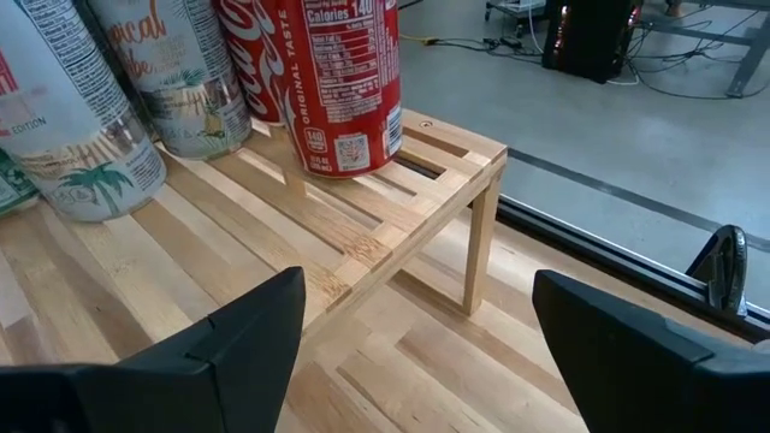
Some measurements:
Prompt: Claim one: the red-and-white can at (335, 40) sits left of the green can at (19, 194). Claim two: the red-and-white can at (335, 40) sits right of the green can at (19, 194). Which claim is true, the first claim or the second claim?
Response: the second claim

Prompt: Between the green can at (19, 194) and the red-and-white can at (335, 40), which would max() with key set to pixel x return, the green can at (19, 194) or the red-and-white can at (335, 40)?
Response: the red-and-white can

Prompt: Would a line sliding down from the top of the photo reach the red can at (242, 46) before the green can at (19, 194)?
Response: yes

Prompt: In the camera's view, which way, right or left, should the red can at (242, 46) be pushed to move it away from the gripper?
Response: left

